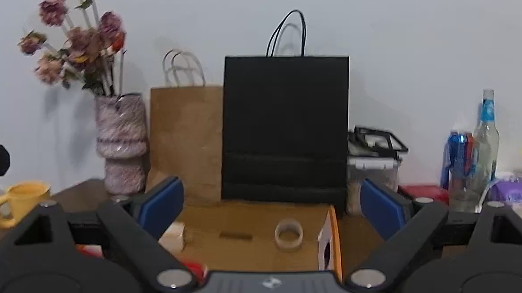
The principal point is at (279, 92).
**Tell me the x, y and z of the yellow mug as seen from the camera, in cm, with x right, y down, z forward.**
-45.6, 16.9, 45.3

**Assuming the axes x right, y down, z forward, what is the location of the tape roll in cm relative to the camera?**
2.5, 20.3, 52.8

